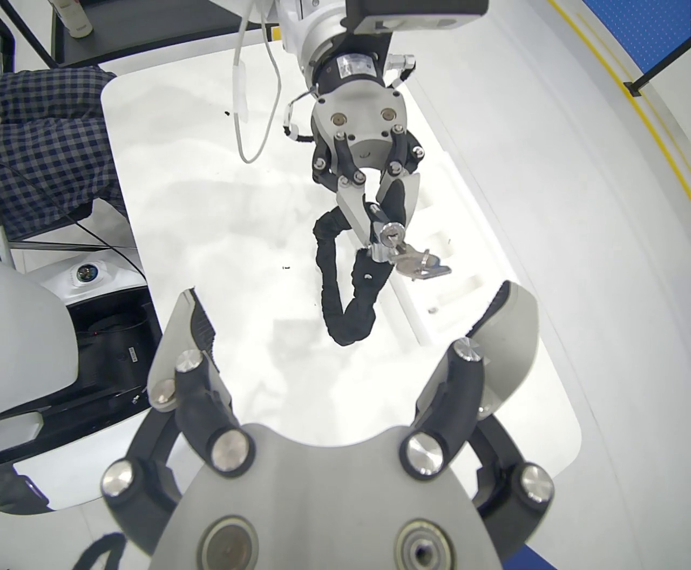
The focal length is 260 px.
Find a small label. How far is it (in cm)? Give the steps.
Location: (353, 67)
Edges: (337, 66), (374, 64)
Apparent size = √((374 − 337)² + (66 − 64)²) = 37 px
True size ≈ 3.0 cm
Depth = focal length × true size ÷ apparent size = 260 × 3.0 ÷ 37 = 21.1 cm
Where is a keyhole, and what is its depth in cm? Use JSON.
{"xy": [391, 233], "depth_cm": 17.6}
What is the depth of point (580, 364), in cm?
113.1
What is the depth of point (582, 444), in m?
1.046
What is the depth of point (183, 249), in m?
0.408
